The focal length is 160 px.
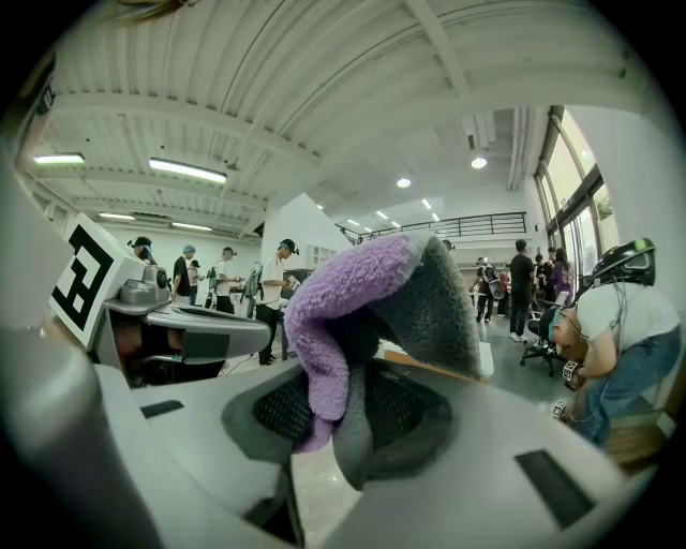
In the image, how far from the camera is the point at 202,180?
7.047ft

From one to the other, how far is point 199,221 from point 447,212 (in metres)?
7.95

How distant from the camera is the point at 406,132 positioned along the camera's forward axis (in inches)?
47.95

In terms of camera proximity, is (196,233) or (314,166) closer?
(314,166)

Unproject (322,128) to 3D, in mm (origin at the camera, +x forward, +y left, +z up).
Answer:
(1441, 220, 1684)

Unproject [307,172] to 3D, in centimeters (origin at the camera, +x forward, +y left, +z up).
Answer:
(212.4, 51.0, 155.2)

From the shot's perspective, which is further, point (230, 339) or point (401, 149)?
point (401, 149)

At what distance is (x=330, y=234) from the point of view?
15.956ft

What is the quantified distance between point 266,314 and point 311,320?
2.08m

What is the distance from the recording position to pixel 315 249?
14.587 feet

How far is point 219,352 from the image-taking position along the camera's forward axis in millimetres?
100

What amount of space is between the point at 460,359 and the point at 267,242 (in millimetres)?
3598

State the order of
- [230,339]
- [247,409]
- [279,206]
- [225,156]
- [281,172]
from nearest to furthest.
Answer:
[247,409]
[230,339]
[225,156]
[281,172]
[279,206]

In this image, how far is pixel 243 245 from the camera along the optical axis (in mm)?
4645

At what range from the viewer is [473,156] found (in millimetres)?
3075

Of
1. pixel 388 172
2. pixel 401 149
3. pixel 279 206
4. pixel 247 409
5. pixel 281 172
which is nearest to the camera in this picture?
pixel 247 409

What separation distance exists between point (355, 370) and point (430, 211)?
21.946 ft

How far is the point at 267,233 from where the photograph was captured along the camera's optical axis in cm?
316.5

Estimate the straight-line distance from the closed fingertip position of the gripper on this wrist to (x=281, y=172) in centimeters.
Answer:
289.8

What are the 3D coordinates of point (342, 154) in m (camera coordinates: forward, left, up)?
(1.679, -0.011, 1.470)

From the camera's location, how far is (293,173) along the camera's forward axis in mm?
2266

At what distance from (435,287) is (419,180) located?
6002 mm

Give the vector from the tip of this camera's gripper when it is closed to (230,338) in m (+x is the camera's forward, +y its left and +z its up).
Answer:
(0.002, 0.080, 0.005)

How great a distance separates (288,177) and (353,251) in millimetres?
2987

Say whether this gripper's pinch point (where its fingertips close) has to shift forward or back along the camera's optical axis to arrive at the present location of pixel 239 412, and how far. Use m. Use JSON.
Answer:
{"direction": "back", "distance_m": 0.068}

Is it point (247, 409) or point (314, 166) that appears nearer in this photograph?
point (247, 409)

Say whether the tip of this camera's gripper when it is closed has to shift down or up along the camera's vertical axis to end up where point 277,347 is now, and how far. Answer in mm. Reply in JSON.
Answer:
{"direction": "down", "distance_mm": 1101}
